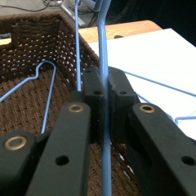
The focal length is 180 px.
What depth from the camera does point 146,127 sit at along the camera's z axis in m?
0.069

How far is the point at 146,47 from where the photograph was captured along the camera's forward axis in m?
0.563

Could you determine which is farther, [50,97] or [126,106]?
[50,97]

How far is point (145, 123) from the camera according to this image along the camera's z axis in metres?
0.071

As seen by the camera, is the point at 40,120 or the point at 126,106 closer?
the point at 126,106

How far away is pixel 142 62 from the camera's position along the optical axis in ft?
1.646

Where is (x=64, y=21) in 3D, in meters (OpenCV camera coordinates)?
(-0.060, -0.136, 0.312)

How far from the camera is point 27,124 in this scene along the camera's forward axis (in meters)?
0.286

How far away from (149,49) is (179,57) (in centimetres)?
10.5

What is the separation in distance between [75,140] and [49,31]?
0.310 meters

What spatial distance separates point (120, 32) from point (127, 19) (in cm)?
112.5

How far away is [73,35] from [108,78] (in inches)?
8.62

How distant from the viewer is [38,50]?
343 millimetres

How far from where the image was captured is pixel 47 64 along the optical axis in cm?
37.6

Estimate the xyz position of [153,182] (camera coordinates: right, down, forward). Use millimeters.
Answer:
(19, 30, 63)

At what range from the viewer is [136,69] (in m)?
0.472

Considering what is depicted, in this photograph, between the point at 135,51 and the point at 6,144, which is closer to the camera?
the point at 6,144
